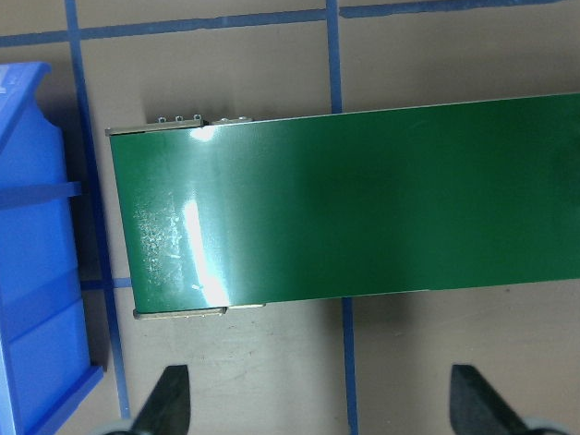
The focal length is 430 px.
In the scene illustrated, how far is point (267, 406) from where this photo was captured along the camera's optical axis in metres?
0.450

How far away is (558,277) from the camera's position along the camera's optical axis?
0.352 m

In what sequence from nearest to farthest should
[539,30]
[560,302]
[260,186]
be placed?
[260,186] < [539,30] < [560,302]

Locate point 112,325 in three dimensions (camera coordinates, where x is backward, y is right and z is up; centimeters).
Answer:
(-44.0, -18.3, -11.1)

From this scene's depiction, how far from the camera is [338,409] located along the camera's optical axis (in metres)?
0.449

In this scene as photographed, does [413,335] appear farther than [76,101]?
Yes

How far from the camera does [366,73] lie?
399 millimetres

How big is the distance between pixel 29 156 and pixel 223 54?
0.189 m

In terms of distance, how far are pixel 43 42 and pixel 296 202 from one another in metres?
0.285

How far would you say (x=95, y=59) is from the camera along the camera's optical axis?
1.317ft

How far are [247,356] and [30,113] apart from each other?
11.82 inches

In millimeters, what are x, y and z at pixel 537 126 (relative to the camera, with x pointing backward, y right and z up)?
(-336, 195, 71)

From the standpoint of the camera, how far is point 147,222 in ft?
1.157

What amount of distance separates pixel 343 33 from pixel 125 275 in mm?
315

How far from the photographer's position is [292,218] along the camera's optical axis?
350 mm

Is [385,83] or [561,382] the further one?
[561,382]

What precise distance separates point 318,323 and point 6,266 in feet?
0.906

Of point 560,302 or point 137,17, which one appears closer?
point 137,17

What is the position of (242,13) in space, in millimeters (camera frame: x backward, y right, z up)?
(-393, -44, 187)

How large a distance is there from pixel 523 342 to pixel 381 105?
0.915 feet

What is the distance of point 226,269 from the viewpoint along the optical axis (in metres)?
0.357

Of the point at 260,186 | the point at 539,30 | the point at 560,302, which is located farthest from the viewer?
the point at 560,302

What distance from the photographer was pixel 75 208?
42.3 centimetres
